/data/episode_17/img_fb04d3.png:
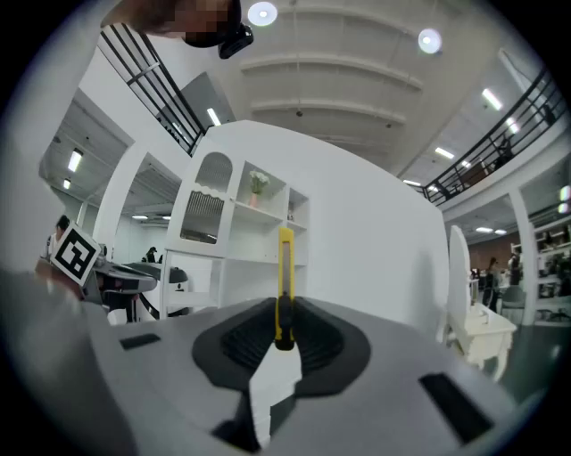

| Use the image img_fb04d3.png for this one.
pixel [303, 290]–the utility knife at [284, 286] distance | 109.3 cm. |
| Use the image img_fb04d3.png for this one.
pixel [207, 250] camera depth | 60.6 cm. |
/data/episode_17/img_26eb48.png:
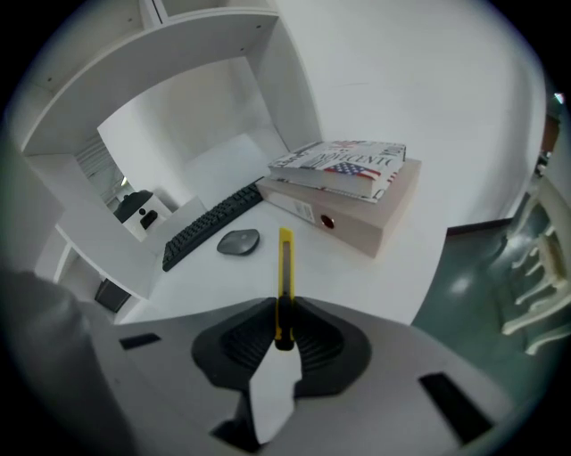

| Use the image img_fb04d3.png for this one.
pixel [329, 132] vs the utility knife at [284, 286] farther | Pixel [329, 132]. |
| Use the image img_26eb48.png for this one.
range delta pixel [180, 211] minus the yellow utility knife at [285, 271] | 30.5 cm. |
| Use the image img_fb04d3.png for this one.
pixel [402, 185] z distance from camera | 150.6 cm. |
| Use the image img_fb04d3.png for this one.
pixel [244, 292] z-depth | 131.3 cm. |
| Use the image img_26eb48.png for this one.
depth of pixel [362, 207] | 15.3 cm. |
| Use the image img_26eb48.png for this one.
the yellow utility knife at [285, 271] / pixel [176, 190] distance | 128.8 cm. |
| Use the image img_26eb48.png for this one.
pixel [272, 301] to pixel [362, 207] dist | 14.4 cm. |
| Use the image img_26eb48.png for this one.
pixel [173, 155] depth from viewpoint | 68.3 cm. |
